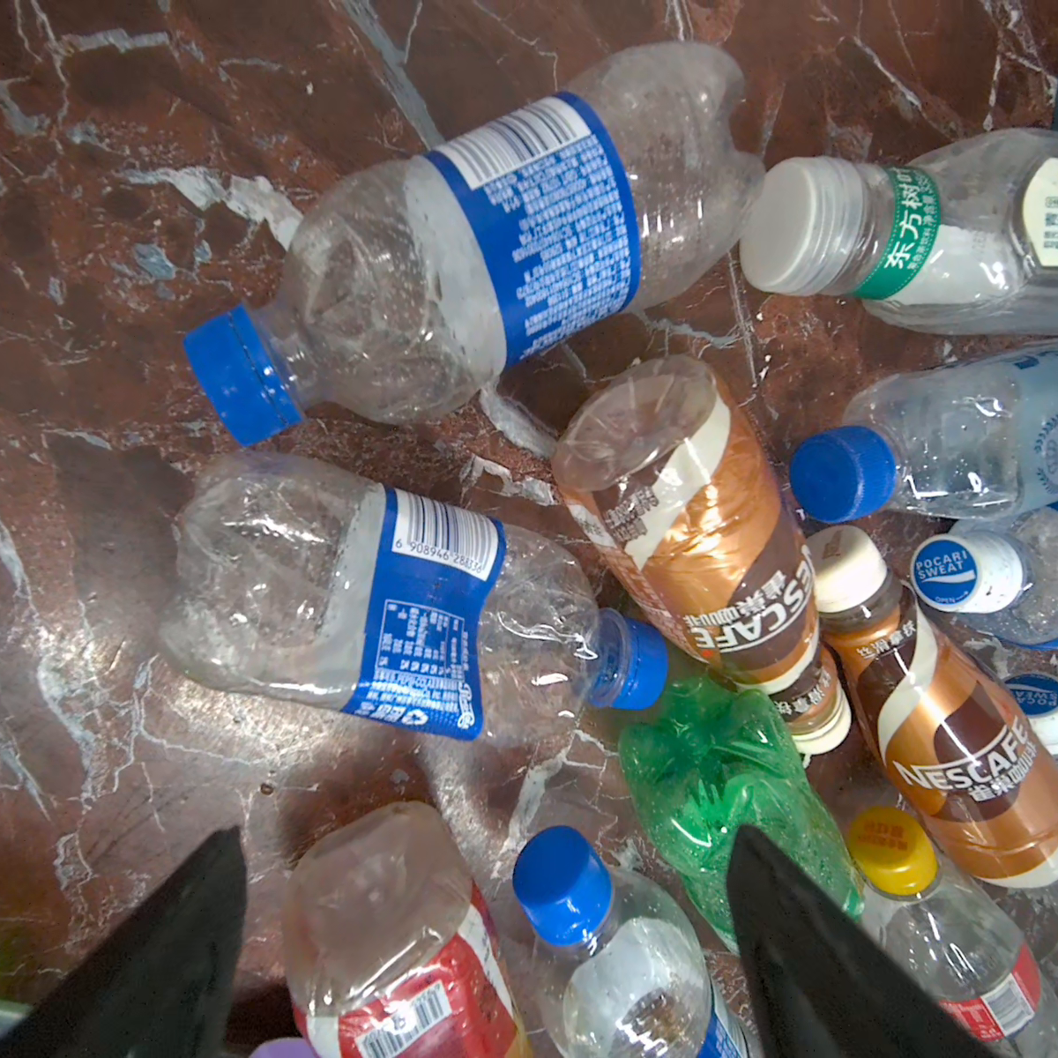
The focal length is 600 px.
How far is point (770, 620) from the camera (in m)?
0.185
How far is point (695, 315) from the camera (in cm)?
22.5
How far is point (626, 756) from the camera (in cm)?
21.7
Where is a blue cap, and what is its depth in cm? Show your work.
Pixel: (243, 383)
Edge pixels: (208, 396), (272, 362)
Size in pixels = √((272 − 208)² + (396 − 362)²) = 72 px
Actual size ≈ 1.7 cm
Depth = focal length × actual size ÷ size in pixels = 600 × 1.7 ÷ 72 = 14.2 cm
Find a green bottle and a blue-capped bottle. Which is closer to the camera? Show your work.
Green bottle: pixel (713, 765), depth ≈ 19.2 cm
Blue-capped bottle: pixel (561, 218), depth ≈ 14.3 cm
Comparison: 14.3 < 19.2
Answer: blue-capped bottle
